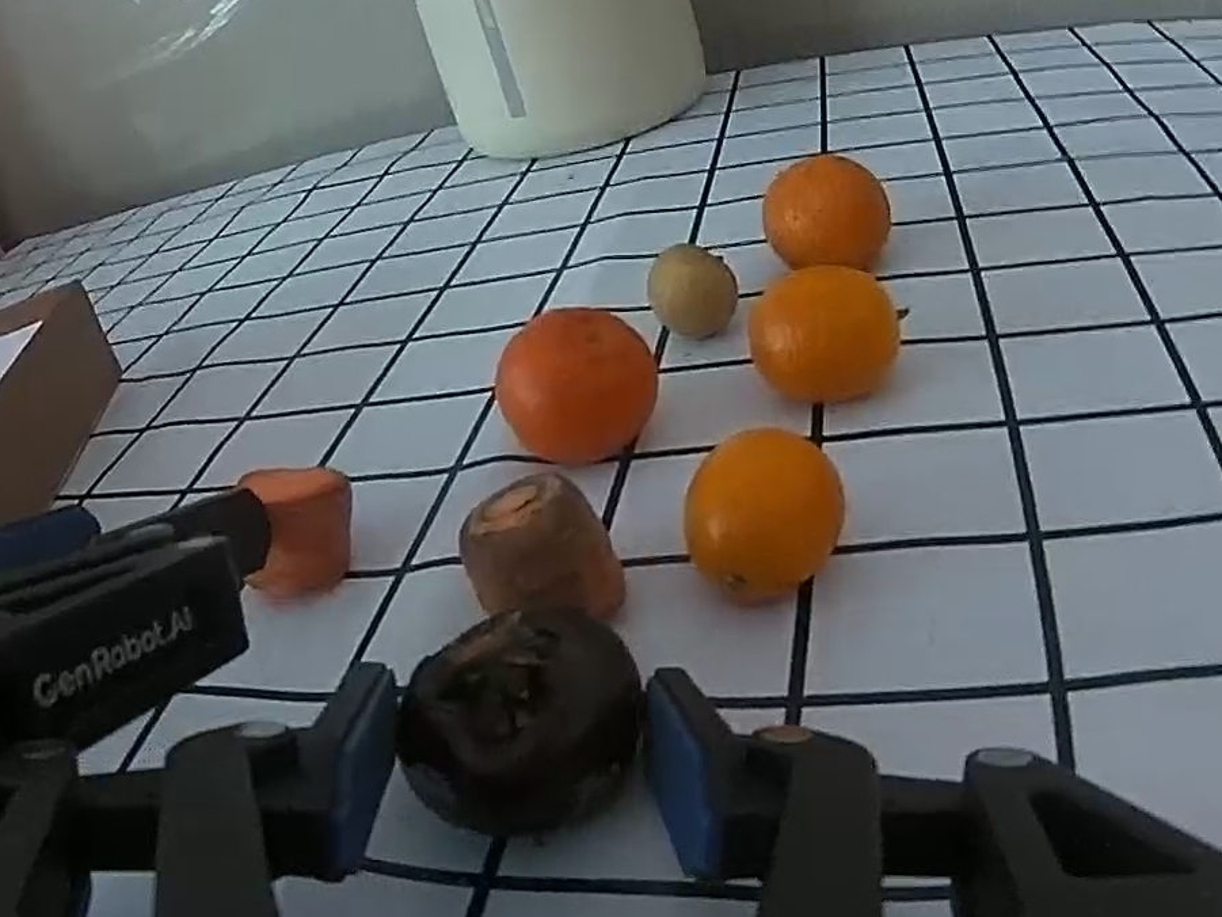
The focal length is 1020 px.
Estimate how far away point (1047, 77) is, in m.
0.402
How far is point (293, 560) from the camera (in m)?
0.233
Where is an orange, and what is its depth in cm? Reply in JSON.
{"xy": [766, 501], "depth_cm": 18.4}
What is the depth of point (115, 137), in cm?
70.2
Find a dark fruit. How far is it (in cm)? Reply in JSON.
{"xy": [518, 733], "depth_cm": 13.2}
